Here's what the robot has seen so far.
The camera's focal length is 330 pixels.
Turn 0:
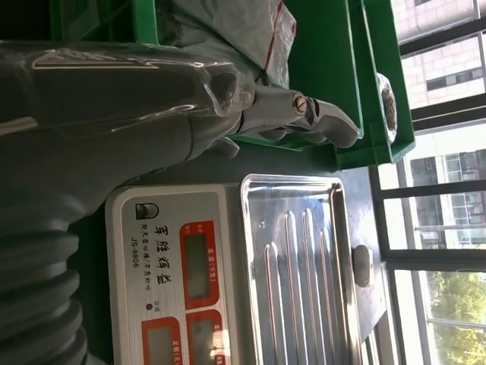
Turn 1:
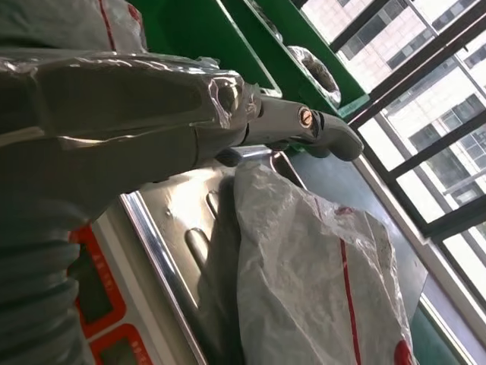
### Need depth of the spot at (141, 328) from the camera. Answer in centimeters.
21.1 centimetres

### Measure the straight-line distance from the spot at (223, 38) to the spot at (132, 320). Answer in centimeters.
38.8 centimetres

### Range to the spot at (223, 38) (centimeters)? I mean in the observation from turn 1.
46.5 centimetres

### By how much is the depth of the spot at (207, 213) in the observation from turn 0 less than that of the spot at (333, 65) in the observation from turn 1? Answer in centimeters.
40.1 centimetres

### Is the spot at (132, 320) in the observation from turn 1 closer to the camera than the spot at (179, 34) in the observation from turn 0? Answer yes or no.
Yes

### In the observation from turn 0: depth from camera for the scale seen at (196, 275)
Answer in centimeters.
27.0 centimetres

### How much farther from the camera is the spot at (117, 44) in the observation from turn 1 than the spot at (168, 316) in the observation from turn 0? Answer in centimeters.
5.3 centimetres

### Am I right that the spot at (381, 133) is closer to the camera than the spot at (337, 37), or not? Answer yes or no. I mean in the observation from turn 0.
No

